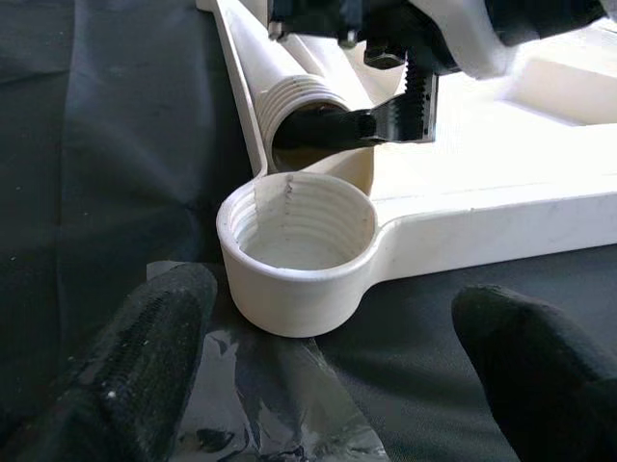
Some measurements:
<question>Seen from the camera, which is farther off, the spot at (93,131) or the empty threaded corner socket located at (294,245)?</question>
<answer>The spot at (93,131)</answer>
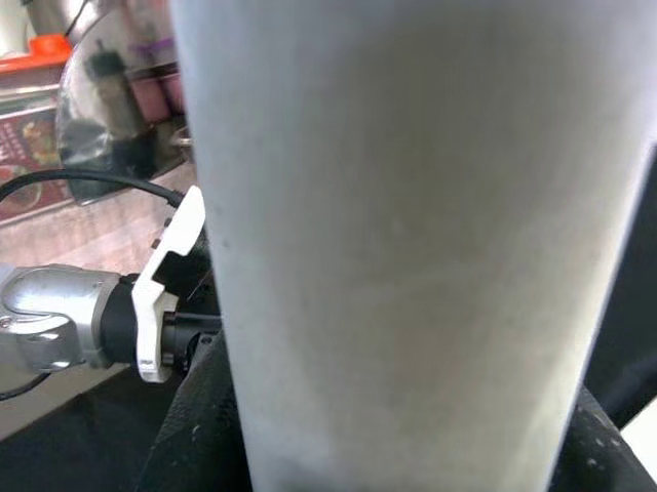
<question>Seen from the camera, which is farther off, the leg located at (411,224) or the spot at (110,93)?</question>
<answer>The spot at (110,93)</answer>
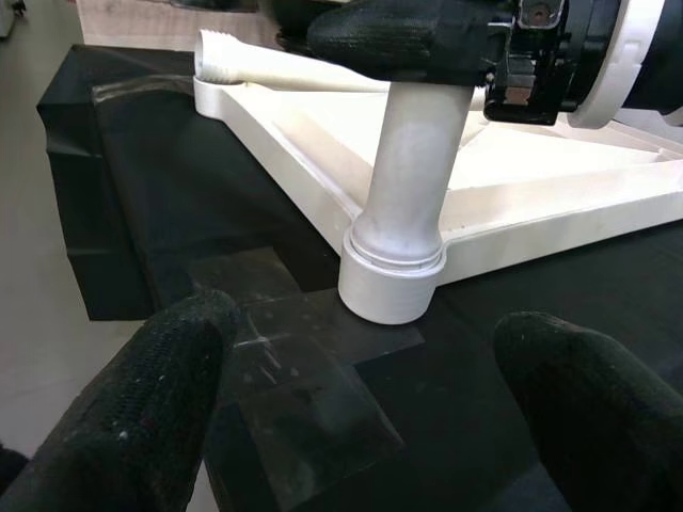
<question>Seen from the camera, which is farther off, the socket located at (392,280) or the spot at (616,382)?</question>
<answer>The socket located at (392,280)</answer>
